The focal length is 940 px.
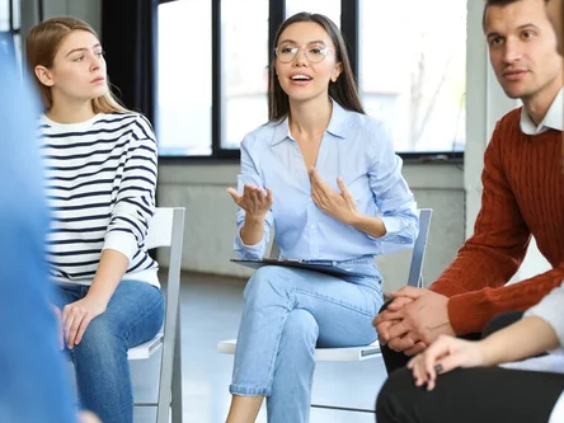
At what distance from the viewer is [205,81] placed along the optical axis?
7974mm

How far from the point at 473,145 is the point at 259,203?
3.16 metres

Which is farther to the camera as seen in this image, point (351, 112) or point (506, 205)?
point (351, 112)

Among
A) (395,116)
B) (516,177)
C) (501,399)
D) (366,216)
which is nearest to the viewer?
(501,399)

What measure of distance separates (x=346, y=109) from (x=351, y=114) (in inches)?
1.9

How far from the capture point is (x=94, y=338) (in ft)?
7.23

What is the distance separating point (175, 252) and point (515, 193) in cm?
95

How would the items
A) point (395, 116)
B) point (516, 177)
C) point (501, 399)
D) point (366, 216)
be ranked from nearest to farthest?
1. point (501, 399)
2. point (516, 177)
3. point (366, 216)
4. point (395, 116)

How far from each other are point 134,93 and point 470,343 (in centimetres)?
708

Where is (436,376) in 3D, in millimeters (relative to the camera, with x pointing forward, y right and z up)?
(1279, 211, -226)

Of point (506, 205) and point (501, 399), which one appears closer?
point (501, 399)

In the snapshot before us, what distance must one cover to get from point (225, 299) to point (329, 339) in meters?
4.07

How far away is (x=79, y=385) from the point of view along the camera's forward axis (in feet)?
7.35

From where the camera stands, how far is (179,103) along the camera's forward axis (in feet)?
27.1

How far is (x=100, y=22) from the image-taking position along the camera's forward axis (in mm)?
8600

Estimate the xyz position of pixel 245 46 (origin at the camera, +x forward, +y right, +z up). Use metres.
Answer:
(7.56, -0.29, 1.33)

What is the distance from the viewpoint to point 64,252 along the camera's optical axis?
7.93 feet

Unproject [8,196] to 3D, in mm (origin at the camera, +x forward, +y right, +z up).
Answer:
(432, -125, 7)

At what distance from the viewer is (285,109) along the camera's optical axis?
8.88ft

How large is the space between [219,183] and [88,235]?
5.21 metres

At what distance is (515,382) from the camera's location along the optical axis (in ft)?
3.99

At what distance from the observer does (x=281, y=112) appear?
2715 mm

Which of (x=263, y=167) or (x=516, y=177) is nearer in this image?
(x=516, y=177)
